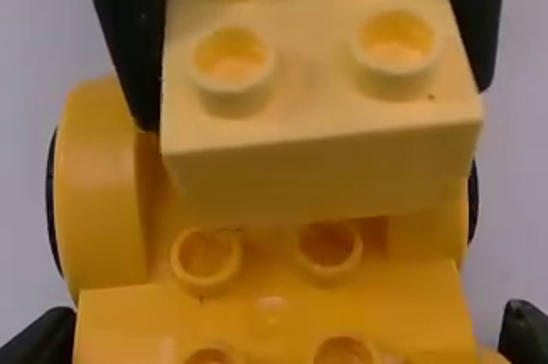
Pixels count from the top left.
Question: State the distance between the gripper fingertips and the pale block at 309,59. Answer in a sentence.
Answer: The straight-line distance between the gripper tips and the pale block at 309,59 is 4.6 centimetres.

